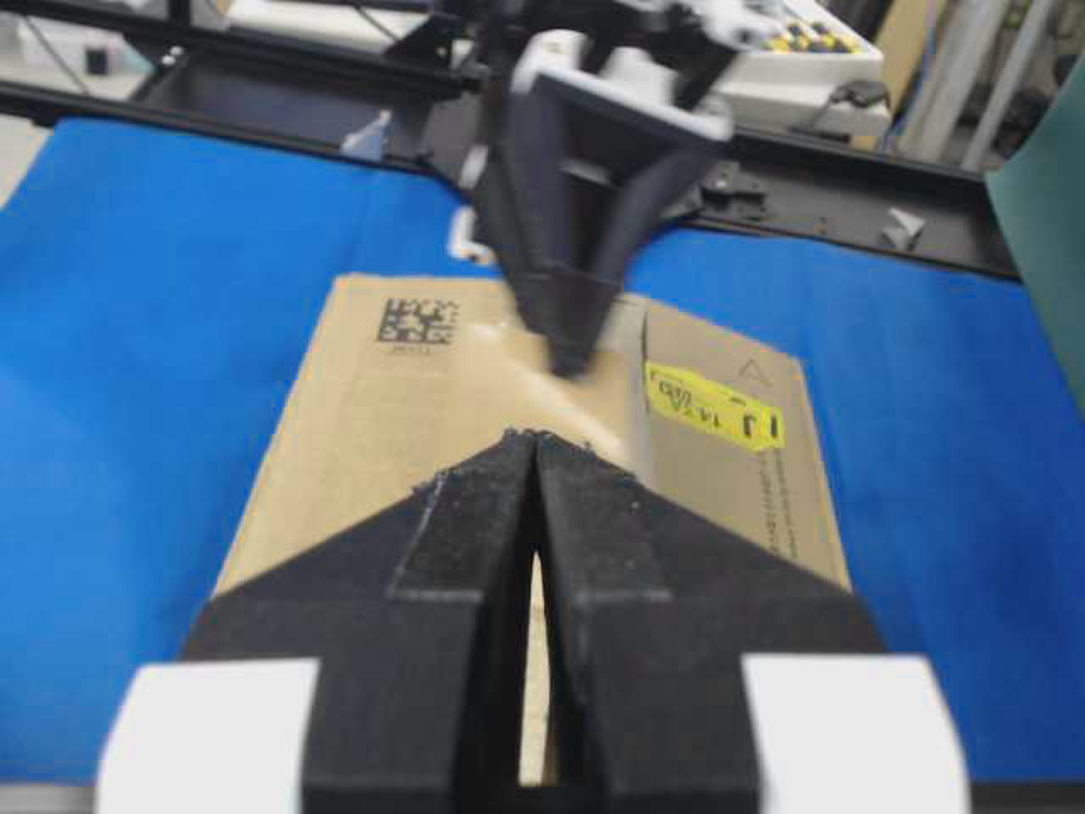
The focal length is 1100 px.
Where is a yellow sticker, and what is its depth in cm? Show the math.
Location: (706, 406)
Edge pixels: (645, 380), (784, 436)
Size in the image = sqrt((784 - 645)^2 + (436 - 380)^2) = 150 px
Actual size ≈ 6.2 cm
Depth = focal length * actual size / size in the image = 1100 * 6.2 / 150 = 45.5 cm
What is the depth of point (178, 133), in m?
0.767
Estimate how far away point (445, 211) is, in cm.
74.8
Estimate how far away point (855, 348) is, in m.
0.706
